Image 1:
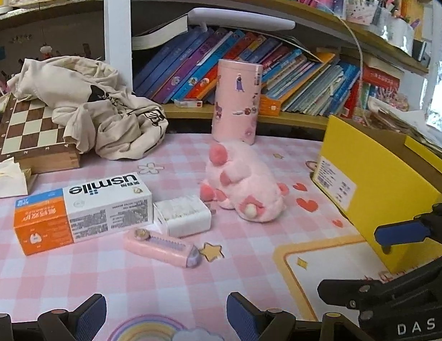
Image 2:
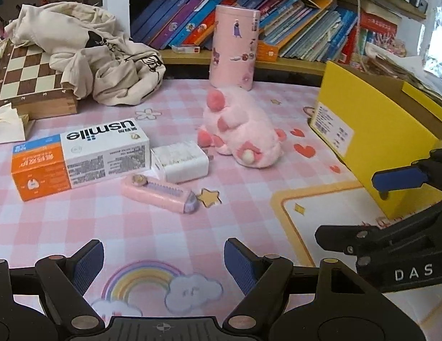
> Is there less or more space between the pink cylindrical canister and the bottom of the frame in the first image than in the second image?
less
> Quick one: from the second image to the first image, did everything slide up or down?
down
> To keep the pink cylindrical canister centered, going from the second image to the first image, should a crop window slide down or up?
down
